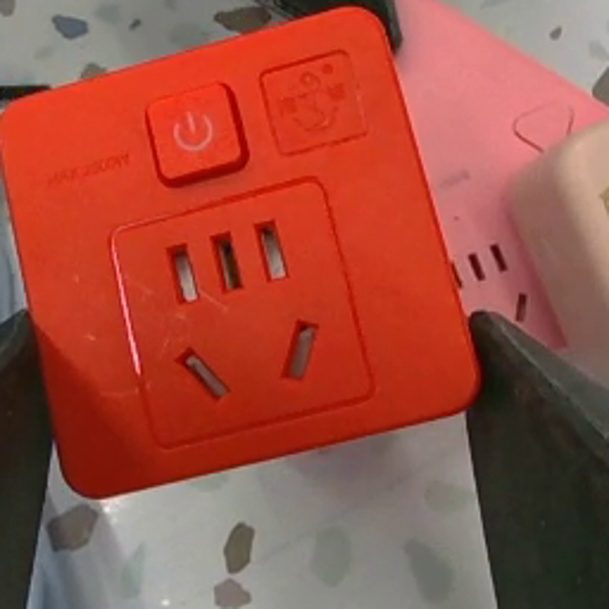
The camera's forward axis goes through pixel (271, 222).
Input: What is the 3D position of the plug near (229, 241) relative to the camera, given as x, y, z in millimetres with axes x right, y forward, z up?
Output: (-6, 130, -3)
